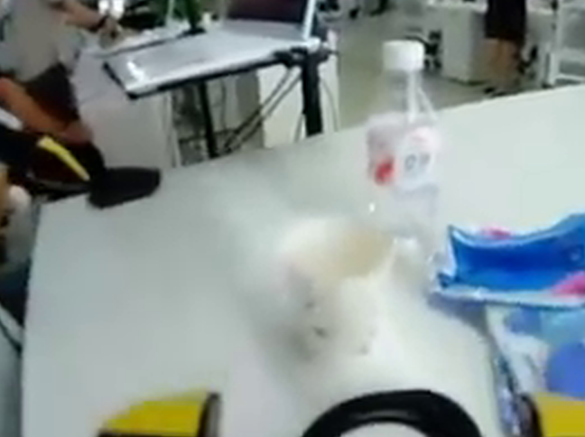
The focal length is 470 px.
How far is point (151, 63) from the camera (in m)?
0.585
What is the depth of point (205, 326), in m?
0.325
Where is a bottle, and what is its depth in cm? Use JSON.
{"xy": [402, 131], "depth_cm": 36.3}
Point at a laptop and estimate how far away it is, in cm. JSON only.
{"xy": [267, 19], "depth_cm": 67.6}
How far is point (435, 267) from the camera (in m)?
0.378
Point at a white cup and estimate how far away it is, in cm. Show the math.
Location: (332, 258)
Opposite edges: (337, 218), (337, 355)
Size in pixels = 355 - 218 = 137 px
Physical size ≈ 8.7 cm
Distance from the camera = focal length * physical size / size in pixels = 470 * 8.7 / 137 = 29.8 cm
